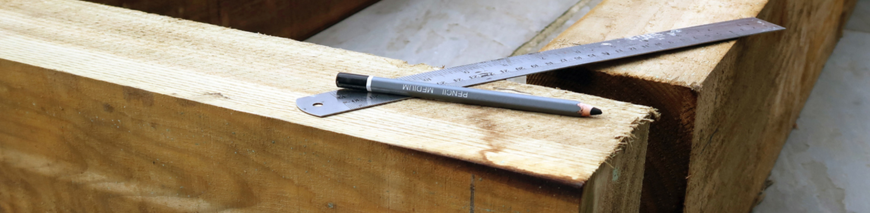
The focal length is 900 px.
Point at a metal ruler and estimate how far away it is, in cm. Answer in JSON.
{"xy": [539, 63], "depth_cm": 57.3}
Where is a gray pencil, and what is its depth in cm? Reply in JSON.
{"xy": [466, 94], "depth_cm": 48.8}
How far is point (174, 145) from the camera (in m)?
0.510
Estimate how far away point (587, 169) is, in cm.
42.7
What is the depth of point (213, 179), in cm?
51.0
